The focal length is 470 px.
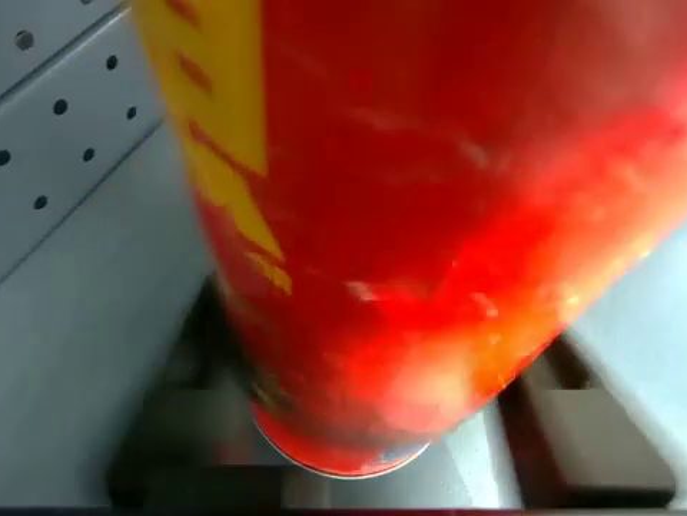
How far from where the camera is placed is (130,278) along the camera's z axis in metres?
0.173

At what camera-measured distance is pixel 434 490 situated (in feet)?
0.478

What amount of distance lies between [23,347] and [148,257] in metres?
0.052

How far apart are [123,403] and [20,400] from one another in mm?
35

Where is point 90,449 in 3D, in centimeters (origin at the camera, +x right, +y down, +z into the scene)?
(-8.1, 6.1, 14.6)

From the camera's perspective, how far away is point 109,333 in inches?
6.45

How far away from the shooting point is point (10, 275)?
0.569ft

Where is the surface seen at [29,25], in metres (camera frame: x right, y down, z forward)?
(-0.099, -0.073, 0.145)

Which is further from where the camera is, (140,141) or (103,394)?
(140,141)

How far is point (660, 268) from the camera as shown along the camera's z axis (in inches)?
7.29

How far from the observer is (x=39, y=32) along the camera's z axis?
149mm

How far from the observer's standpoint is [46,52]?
15.4 cm

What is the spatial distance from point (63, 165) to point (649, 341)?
0.226 metres

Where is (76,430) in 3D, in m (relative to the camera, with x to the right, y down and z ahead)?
(-0.087, 0.056, 0.148)

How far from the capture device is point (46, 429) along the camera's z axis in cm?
14.8

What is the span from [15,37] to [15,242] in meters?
0.072

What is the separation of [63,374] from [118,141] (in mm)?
97

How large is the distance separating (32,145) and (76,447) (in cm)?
10.5

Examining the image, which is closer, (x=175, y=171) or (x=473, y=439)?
(x=473, y=439)

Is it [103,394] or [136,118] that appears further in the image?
[136,118]

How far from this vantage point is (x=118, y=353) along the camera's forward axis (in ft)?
0.527
